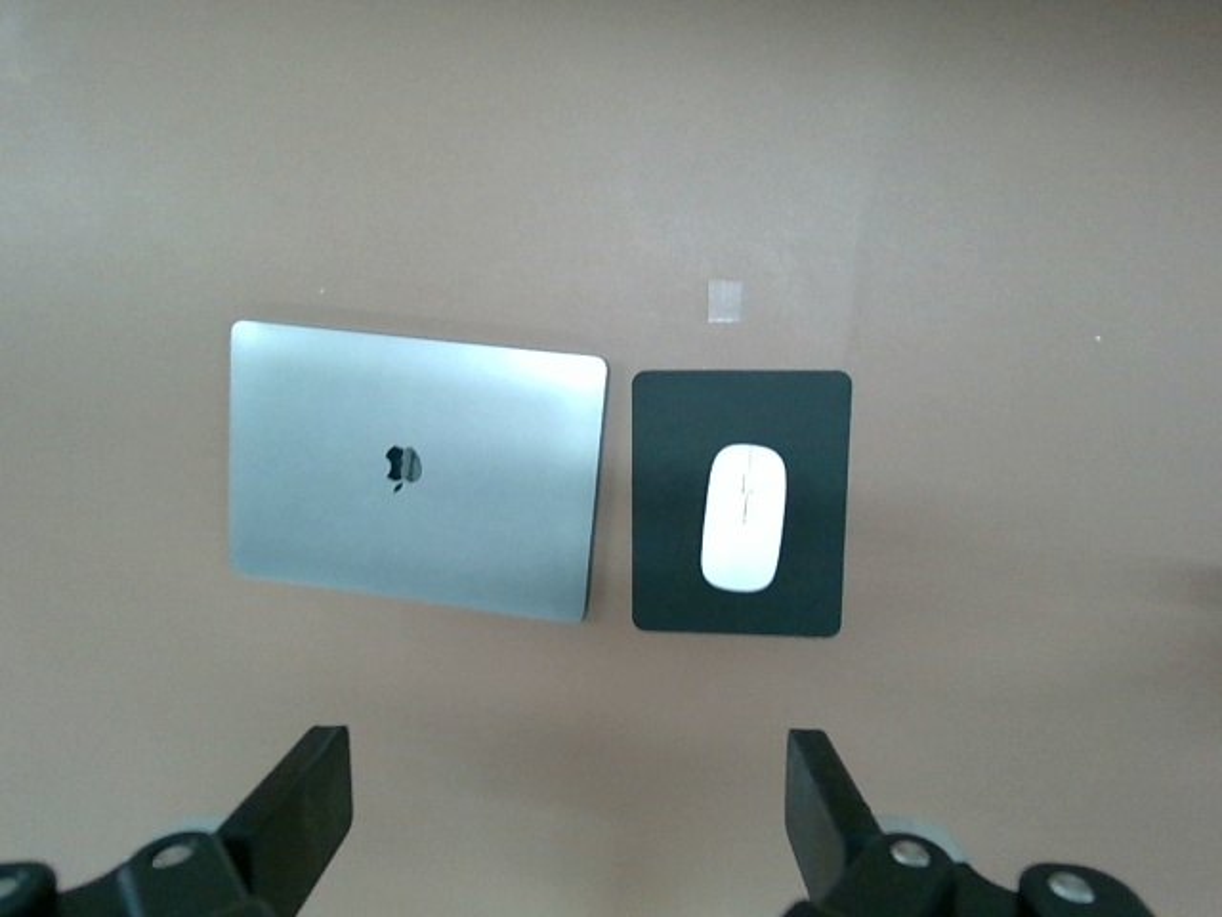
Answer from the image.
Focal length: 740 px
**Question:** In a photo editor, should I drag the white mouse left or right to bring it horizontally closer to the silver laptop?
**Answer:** left

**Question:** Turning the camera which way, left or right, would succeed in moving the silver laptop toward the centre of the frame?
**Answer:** left

